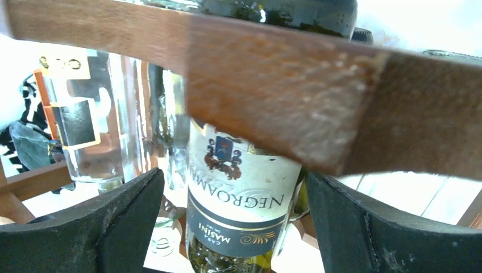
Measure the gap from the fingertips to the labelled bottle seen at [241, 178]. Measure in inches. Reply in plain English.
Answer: The distance from the fingertips to the labelled bottle seen at [241, 178] is 1.0 inches.
